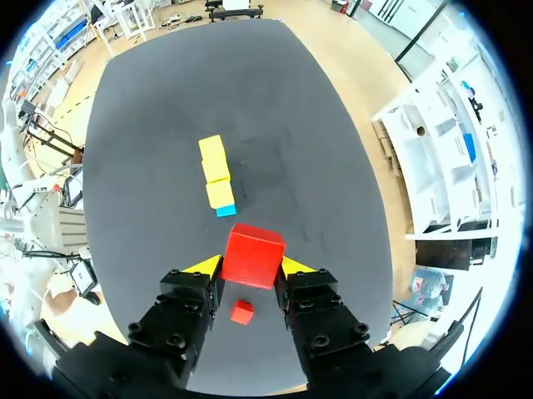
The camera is 30 cm above the work surface.
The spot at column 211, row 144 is 9 cm above the work surface.
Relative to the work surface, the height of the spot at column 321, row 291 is 23 cm.
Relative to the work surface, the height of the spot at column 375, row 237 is 0 cm.
